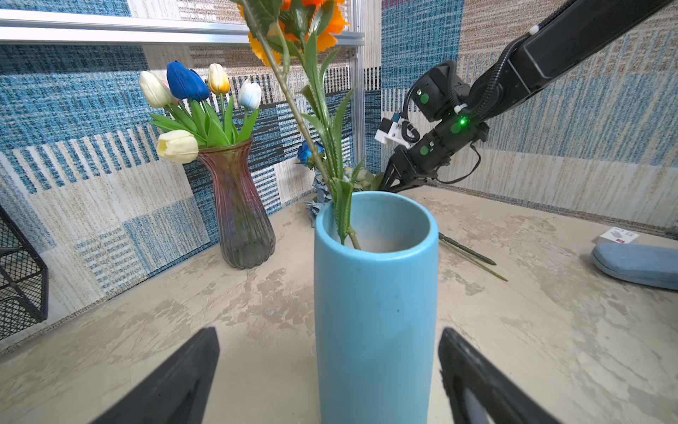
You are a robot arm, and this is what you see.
Q: Let me know the depth of the light blue vase. Roughly is fine.
A: approx. 11 cm
Q: left or right of the jaws: the light blue vase
A: right
